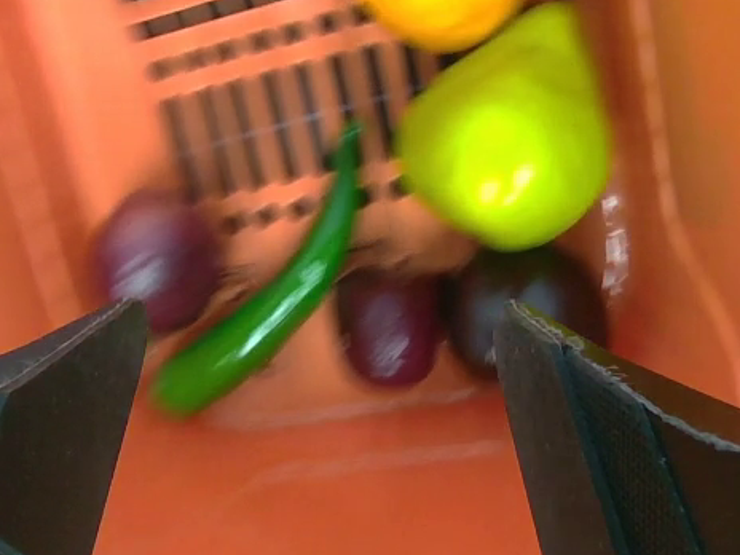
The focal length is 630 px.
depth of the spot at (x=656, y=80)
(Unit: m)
About 0.233 meters.
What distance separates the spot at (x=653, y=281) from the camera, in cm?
Roughly 26.0 centimeters from the viewpoint.
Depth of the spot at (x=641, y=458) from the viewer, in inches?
Depth: 3.4 inches.
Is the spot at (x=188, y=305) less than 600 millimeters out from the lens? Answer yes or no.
yes
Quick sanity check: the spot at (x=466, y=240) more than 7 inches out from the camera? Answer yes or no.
yes
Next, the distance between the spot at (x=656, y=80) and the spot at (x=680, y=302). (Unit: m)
0.083 meters or so.
